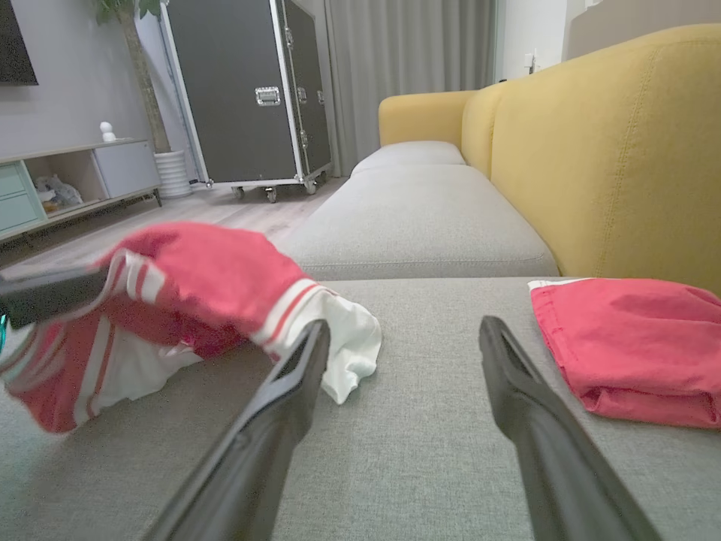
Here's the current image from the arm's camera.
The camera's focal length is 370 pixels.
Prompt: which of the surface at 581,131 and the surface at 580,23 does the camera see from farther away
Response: The surface at 580,23

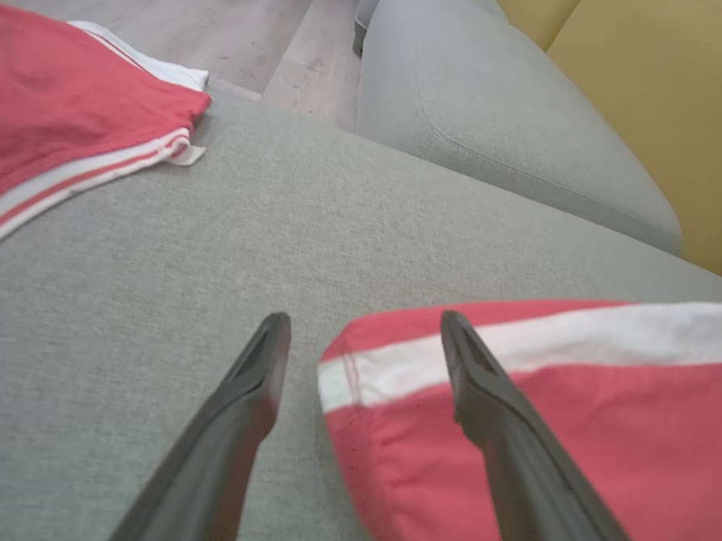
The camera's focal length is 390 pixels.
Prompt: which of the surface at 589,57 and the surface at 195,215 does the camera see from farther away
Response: The surface at 589,57

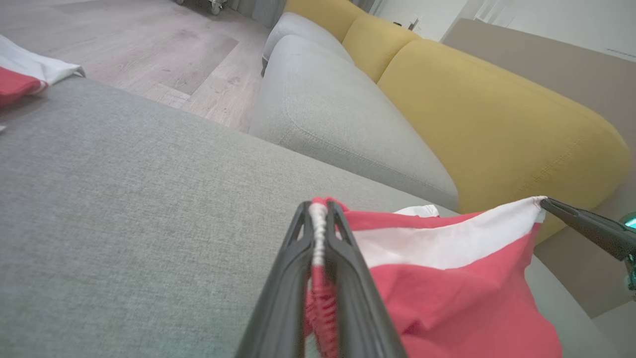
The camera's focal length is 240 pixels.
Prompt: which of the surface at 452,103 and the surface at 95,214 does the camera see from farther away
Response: The surface at 452,103

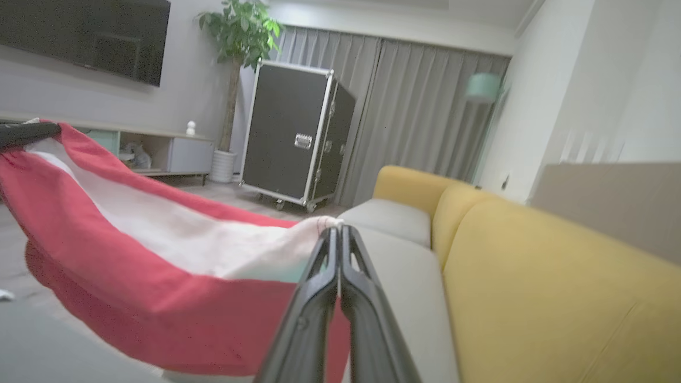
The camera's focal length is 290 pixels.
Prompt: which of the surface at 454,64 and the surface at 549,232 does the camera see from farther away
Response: The surface at 454,64

